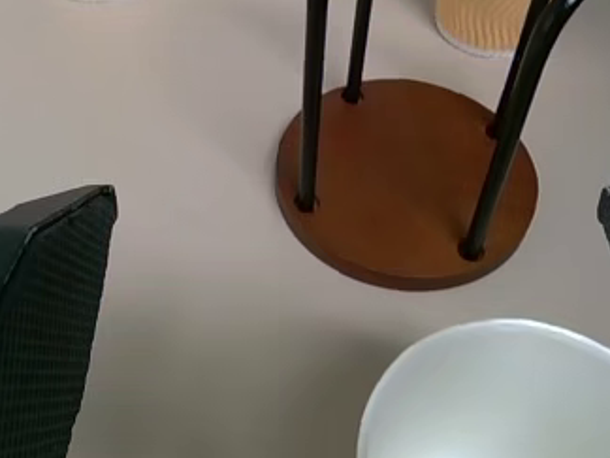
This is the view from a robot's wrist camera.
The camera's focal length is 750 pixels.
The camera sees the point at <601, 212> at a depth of eleven centimetres.
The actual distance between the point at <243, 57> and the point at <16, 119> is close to eleven centimetres.
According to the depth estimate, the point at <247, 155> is thirty-one centimetres from the camera.
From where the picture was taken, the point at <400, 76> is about thirty-five centimetres away.
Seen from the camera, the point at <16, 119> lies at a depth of thirty-two centimetres.
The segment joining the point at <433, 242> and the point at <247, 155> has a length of nine centimetres.
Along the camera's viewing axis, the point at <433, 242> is twenty-eight centimetres out.
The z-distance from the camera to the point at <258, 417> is twenty-five centimetres.
